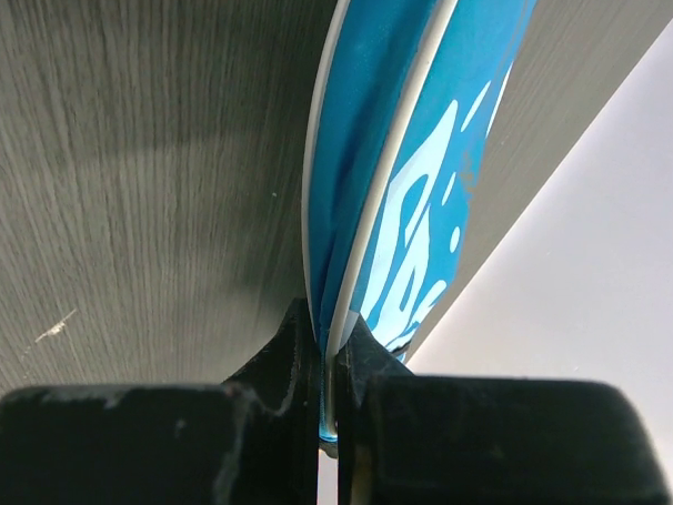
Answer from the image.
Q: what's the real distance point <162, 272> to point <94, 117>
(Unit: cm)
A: That's roughly 9.7 cm.
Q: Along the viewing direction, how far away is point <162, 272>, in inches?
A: It's roughly 8.9 in from the lens.
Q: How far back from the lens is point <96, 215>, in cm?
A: 17.5 cm or so.
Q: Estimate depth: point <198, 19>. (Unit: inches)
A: Estimated at 5.8 in.
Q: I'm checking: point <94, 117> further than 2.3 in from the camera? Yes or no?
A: Yes
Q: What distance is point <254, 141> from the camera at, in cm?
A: The depth is 20.3 cm.
